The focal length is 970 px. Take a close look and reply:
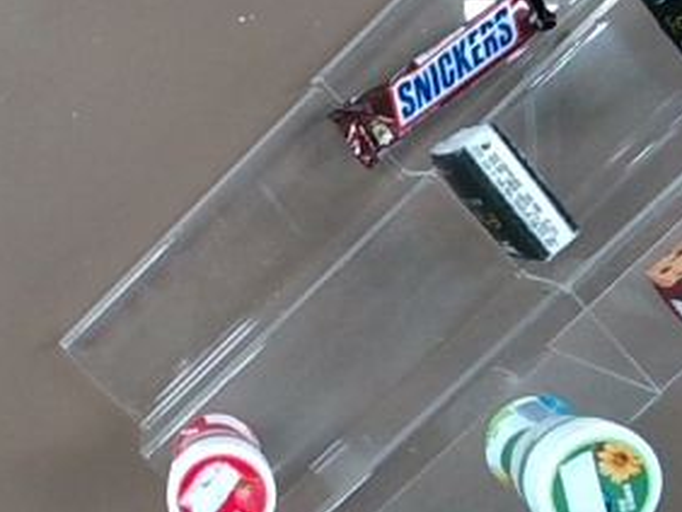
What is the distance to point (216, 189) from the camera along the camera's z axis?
60.8 centimetres

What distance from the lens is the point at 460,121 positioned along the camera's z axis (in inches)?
24.15

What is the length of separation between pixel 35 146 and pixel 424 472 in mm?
327

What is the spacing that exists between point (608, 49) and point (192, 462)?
37.0 centimetres

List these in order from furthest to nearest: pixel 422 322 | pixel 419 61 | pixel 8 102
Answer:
pixel 422 322 > pixel 8 102 > pixel 419 61

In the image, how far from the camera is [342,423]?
0.62 metres

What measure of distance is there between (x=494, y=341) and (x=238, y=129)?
0.21 m

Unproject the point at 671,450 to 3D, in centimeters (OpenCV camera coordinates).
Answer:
(21.4, 13.0, 66.4)

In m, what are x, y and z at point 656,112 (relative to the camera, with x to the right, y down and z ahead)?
(0.189, -0.085, 0.643)

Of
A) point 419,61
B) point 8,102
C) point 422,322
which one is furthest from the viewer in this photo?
point 422,322

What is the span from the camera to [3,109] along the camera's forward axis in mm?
591

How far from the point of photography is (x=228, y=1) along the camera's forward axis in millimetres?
609

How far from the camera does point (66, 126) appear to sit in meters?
0.60

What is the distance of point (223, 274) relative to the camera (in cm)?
61.4

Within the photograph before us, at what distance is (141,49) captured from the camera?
60.2cm

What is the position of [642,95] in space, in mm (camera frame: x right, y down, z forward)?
(179, -95, 641)

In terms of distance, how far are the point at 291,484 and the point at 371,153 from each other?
0.711 feet

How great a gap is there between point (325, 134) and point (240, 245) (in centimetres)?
8.7

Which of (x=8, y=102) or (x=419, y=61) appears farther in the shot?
(x=8, y=102)

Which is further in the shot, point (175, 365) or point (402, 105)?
point (175, 365)

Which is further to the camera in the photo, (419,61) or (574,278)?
(574,278)

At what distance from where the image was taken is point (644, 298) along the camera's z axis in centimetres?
60.1

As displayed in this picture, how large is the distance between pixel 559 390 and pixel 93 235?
0.974ft
